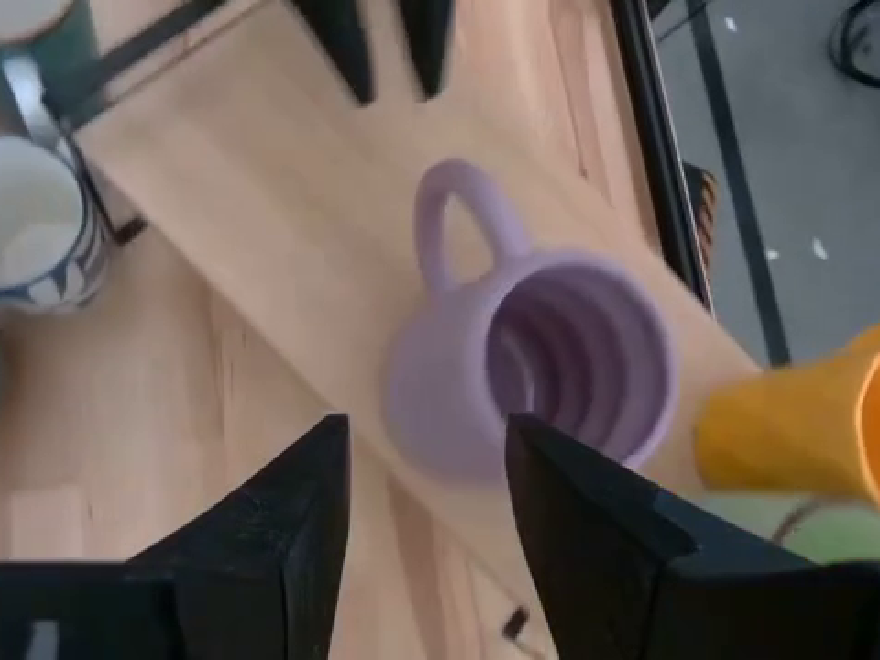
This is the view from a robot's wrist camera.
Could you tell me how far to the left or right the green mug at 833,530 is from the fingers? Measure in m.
Looks like 0.156 m right.
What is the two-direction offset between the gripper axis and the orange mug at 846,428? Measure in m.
The sideways and vertical offset from the gripper's axis to the orange mug at 846,428 is 0.176 m right and 0.062 m down.
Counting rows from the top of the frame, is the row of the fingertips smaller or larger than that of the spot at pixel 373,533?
The row number is smaller for the fingertips.
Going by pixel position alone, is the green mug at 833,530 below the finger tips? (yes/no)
Yes.
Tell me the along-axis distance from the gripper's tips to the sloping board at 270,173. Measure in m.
The sloping board at 270,173 is 0.212 m ahead.
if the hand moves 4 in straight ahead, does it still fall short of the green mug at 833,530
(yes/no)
No
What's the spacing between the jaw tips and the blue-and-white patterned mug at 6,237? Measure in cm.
28.8 cm in a straight line.
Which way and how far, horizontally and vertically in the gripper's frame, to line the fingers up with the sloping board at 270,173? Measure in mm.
The gripper should go 66 mm left and 26 mm up.
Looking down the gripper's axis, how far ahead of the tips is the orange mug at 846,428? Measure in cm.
Looks like 11.2 cm.
